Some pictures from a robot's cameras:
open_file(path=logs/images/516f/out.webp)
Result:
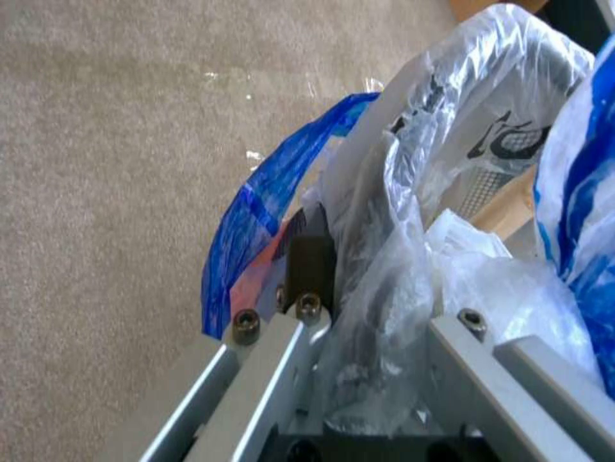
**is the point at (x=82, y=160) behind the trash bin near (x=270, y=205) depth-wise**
yes

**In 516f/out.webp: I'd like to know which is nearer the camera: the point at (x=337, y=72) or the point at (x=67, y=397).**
point at (x=67, y=397)

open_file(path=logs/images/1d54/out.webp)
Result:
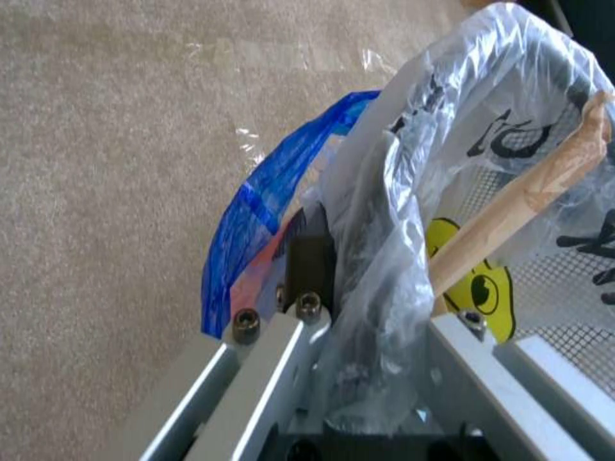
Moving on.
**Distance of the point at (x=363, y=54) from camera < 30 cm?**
no

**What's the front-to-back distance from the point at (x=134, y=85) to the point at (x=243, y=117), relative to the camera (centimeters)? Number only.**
9

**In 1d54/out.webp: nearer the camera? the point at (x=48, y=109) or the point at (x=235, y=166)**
point at (x=48, y=109)

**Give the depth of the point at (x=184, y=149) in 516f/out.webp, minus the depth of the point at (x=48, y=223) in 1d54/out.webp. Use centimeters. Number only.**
14

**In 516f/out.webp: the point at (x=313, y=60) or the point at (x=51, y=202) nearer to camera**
point at (x=51, y=202)

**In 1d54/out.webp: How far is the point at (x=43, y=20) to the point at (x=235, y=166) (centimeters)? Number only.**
25

